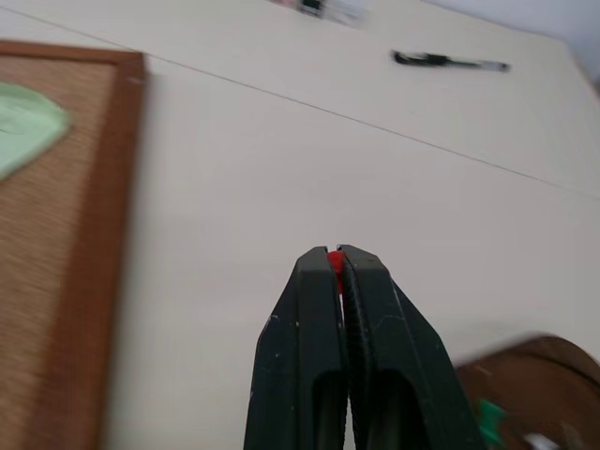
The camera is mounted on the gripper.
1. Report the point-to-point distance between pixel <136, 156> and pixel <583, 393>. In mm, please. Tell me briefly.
Around 238 millimeters, point to point.
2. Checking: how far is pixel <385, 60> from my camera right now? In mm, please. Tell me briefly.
362 millimeters or so.
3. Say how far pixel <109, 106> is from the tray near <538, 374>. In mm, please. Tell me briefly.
Somewhere around 257 millimeters.
